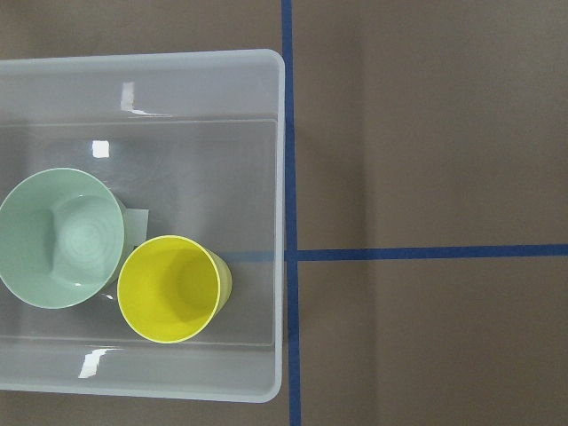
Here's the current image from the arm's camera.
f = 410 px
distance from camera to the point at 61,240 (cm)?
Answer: 39.3 centimeters.
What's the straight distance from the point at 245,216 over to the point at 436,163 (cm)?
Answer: 17.7 centimeters.
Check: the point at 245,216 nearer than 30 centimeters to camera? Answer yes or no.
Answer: No.
